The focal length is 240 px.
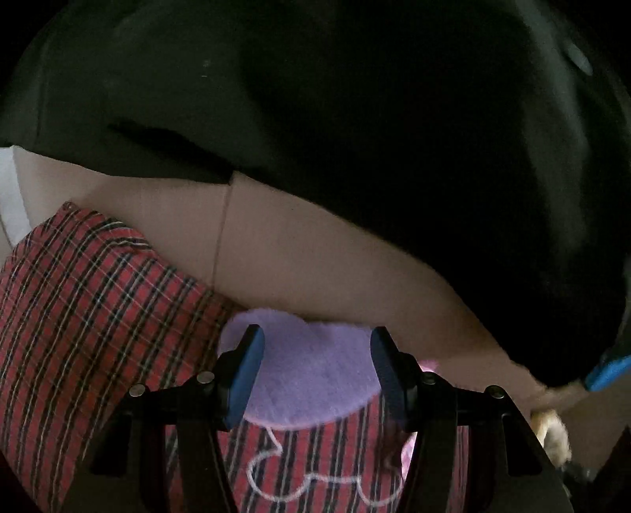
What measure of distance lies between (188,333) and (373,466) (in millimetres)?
150

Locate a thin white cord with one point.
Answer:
(250, 471)

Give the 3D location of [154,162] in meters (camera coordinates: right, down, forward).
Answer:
(-0.065, -0.042, 0.075)

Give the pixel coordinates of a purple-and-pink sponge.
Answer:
(311,379)

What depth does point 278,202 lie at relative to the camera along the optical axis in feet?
0.293

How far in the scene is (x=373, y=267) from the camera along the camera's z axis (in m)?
0.099

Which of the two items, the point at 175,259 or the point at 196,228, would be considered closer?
the point at 196,228

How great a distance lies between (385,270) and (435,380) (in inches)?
1.93

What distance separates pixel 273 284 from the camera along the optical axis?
12.4 centimetres

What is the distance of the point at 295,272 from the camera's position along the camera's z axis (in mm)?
113

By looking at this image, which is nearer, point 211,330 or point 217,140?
point 217,140

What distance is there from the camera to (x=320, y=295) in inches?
4.71

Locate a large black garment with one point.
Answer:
[394, 138]

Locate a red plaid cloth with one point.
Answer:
(91, 315)

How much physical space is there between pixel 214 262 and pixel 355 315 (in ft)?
0.269

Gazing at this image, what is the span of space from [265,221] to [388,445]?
0.541 feet

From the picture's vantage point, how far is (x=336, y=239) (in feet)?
0.311

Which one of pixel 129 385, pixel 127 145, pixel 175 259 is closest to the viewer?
pixel 127 145

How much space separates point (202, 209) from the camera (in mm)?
101

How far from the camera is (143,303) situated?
12.6 cm

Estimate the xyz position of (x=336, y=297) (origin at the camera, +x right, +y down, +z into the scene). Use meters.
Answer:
(0.010, 0.015, 0.117)
